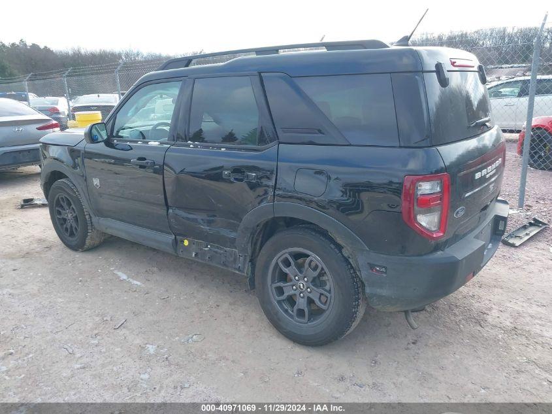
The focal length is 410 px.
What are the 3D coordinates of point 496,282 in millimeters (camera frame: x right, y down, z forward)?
(2034, 700, 3814)

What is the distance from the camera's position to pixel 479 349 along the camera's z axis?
115 inches

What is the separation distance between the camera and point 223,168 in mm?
3131

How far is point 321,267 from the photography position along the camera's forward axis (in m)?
2.81

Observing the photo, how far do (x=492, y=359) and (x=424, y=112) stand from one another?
1758mm

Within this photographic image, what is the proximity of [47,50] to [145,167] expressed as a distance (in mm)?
46058

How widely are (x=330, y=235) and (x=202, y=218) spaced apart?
45.9 inches

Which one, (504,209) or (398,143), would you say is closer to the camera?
(398,143)

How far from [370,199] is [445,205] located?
1.43ft

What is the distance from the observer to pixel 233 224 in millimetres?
3221

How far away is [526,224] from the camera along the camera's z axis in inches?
194

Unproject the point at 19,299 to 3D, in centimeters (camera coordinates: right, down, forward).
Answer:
(-236, 85, 380)

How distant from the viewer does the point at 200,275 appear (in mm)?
4180

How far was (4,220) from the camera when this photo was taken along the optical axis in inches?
241

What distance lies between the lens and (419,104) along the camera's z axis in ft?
7.80

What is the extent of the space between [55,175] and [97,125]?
4.16 feet

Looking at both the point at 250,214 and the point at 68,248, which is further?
the point at 68,248

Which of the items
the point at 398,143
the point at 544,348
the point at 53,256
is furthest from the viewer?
the point at 53,256

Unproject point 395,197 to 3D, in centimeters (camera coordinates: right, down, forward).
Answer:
(69, -6, 238)

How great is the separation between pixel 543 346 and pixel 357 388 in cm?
144

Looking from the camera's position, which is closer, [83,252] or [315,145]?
[315,145]

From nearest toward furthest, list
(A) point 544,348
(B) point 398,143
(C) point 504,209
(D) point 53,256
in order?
(B) point 398,143 → (A) point 544,348 → (C) point 504,209 → (D) point 53,256

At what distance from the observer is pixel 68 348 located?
10.1 feet
